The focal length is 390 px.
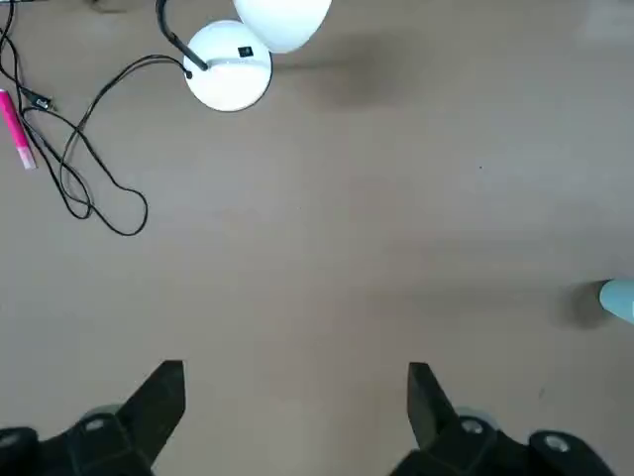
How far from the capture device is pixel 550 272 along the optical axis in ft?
2.081

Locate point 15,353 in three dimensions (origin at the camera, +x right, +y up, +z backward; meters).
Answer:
(-0.523, -0.190, -0.656)

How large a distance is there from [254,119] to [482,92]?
1.213 feet

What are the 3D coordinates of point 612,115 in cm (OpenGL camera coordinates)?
(47.2, 20.5, -61.2)

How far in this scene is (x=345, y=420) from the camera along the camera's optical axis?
660 millimetres

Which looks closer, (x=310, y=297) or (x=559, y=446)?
(x=559, y=446)

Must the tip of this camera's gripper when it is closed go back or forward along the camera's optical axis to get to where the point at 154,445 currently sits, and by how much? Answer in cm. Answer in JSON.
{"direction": "back", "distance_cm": 3.9}

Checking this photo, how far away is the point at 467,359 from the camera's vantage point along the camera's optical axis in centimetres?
64.8

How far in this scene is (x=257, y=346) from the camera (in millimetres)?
651

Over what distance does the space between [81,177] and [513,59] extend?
72.7 cm

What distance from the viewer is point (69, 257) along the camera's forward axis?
642mm

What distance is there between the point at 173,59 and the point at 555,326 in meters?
0.766

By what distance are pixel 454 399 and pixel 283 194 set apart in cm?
45.1

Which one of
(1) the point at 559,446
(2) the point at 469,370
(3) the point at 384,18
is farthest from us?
(2) the point at 469,370

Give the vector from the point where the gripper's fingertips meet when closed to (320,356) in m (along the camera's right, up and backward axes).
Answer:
(0.011, -0.141, -0.495)

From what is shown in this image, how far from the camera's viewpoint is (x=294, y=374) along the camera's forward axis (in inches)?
25.75

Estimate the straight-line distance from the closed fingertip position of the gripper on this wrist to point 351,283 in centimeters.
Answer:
48.8

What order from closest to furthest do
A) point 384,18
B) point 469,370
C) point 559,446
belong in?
point 559,446 → point 384,18 → point 469,370

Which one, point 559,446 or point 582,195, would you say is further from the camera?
point 582,195

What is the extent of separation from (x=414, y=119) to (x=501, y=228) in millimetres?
229

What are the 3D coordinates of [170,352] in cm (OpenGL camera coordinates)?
(-25.2, -18.6, -65.4)

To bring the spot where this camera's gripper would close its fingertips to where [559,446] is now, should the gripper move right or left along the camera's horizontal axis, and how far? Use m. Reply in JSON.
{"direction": "right", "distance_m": 0.064}

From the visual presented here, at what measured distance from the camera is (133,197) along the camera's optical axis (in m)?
0.633

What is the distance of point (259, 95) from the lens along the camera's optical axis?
607mm

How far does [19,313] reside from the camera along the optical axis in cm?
65.1

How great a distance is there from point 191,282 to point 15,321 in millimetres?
314
